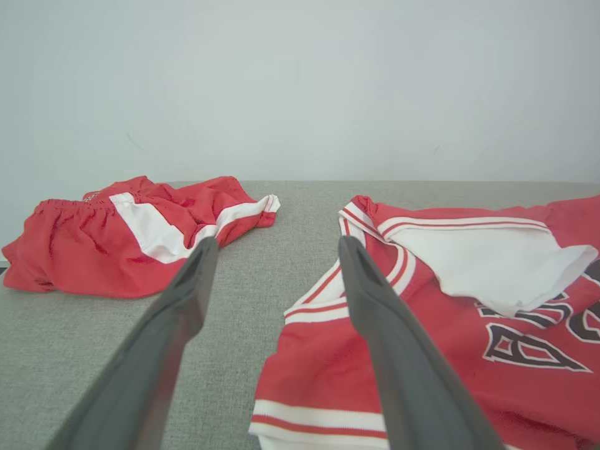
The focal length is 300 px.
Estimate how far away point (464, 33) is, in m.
0.459
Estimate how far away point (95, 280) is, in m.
0.239
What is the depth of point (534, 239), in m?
0.248
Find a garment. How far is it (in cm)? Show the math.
Position in the image: (105, 245)
Opposite edges: (6, 270), (279, 202)
Size in the image = √((279 - 6)² + (270 - 202)²) = 281 px
Physical size ≈ 25.7 cm
Distance = focal length × physical size / size in the image = 300 × 25.7 / 281 = 27.4 cm
